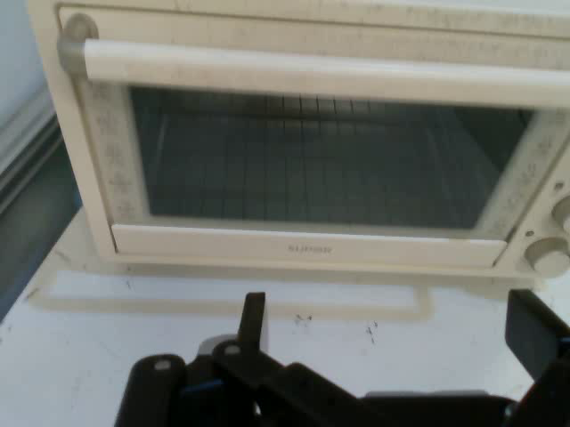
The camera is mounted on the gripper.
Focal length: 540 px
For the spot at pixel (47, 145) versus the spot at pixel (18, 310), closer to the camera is the spot at pixel (18, 310).
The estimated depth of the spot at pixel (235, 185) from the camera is 0.525 m.
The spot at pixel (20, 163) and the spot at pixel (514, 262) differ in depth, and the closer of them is the spot at pixel (514, 262).
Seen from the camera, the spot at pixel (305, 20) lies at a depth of 0.365 m.
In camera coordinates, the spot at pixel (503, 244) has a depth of 0.527 m.
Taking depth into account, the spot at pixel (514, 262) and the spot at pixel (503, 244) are 0.033 m apart.
